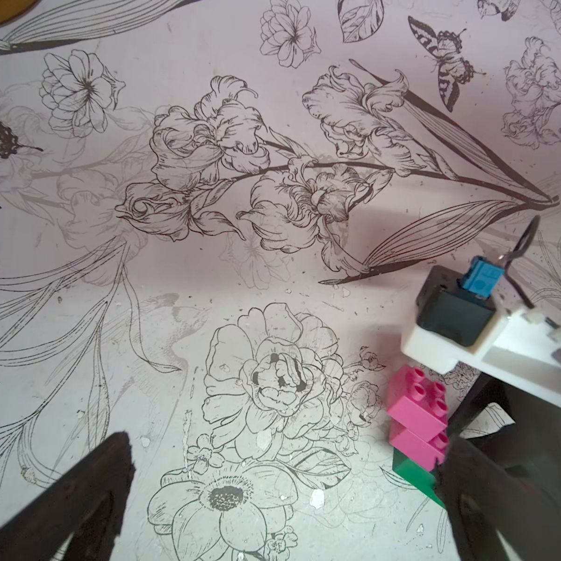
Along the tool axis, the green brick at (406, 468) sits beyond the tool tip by 0.07 meters.
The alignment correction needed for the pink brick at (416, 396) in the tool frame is 0.08 meters to the right and 0.07 meters down.
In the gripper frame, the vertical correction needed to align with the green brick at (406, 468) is 0.12 meters down.
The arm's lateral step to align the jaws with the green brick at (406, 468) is 0.08 meters to the right.
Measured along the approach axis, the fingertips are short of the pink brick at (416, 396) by 0.08 meters.
